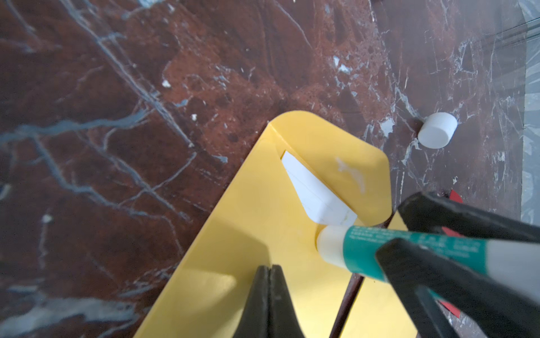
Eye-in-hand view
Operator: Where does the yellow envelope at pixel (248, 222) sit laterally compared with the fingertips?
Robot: I need to move sideways to line up with the yellow envelope at pixel (248, 222), and the move is 10 mm left.
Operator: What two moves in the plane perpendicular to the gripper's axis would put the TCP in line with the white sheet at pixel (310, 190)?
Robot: Aligning the claw with the white sheet at pixel (310, 190) in the gripper frame takes 25 mm right and 26 mm up.
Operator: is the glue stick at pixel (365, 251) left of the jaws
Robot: No.
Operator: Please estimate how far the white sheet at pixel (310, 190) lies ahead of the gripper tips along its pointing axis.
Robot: The axial distance from the jaws to the white sheet at pixel (310, 190) is 34 mm.
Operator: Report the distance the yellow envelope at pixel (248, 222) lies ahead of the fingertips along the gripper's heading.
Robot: Along the tool axis, the yellow envelope at pixel (248, 222) sits beyond the tool tip by 10 mm.
